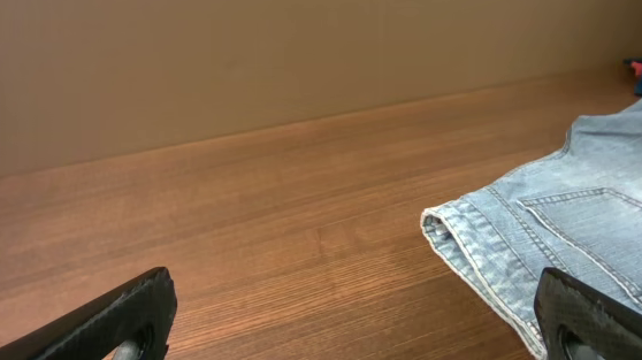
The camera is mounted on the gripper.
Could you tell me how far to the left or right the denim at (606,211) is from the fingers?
24.8 centimetres to the right, approximately.

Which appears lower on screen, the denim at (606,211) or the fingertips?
In the picture, the fingertips appear lower than the denim at (606,211).

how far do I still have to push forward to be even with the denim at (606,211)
It's 23.9 centimetres.

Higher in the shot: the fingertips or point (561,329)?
In the shot, the fingertips appear higher than point (561,329).

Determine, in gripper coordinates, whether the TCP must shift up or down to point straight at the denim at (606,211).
It's down.

